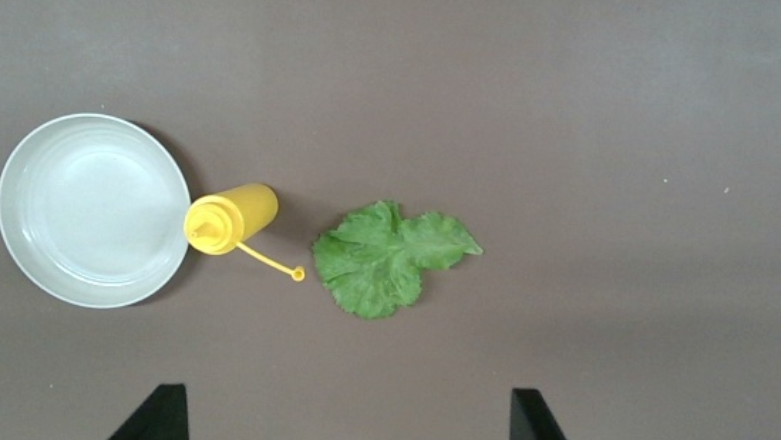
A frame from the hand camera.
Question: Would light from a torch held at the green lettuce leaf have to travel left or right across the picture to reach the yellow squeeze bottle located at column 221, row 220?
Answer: left

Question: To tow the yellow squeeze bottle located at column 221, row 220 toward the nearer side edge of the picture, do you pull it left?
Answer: yes

